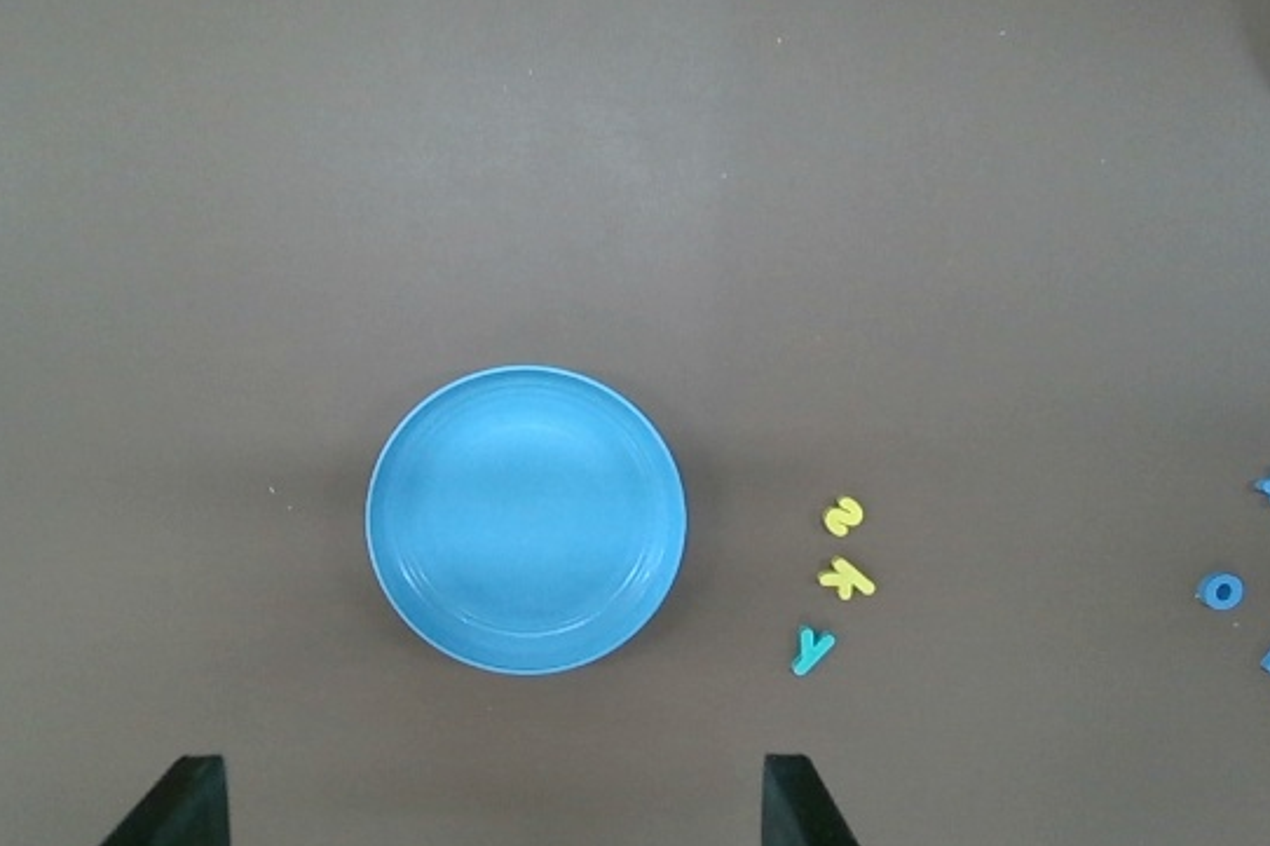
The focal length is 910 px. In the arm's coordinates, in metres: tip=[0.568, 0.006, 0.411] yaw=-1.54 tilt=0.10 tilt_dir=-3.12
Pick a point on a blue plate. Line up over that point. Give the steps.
Blue plate: at (526, 502)
Going straight down, the gripper lands at: (539, 405)
Error right in the image ≈ -0.010 m
Error up in the image ≈ -0.063 m
Image right, in the arm's axes = (cos(yaw), sin(yaw)) = (cos(-1.54), sin(-1.54)) = (0.031, -1.000)
Image up, in the arm's axes = (-sin(yaw), cos(yaw)) = (1.000, 0.031)
Move = error right · image right + error up · image up = -0.010 · (0.031, -1.000) + (-0.063) · (1.000, 0.031) = (-0.063, 0.008) m
Goal = tip + move = (0.568, 0.006) + (-0.063, 0.008) = (0.505, 0.014) m
Distance to move = √((-0.063)² + 0.008²) = 0.064 m
Lined up before moving (within 0.02 m)? 0.064 ≥ 0.02, so no
